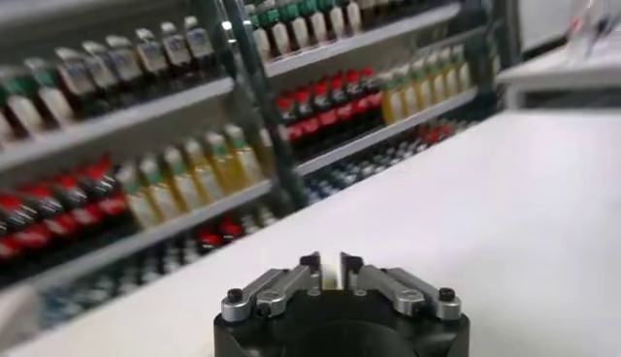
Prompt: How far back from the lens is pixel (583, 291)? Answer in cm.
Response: 29.6 cm

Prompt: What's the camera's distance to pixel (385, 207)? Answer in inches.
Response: 21.6 in

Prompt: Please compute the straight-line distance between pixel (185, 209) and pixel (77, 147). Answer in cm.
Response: 50.1 cm

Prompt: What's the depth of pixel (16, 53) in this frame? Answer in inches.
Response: 40.8 in

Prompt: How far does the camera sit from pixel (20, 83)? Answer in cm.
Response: 84.0 cm

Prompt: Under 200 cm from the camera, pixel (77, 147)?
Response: Yes

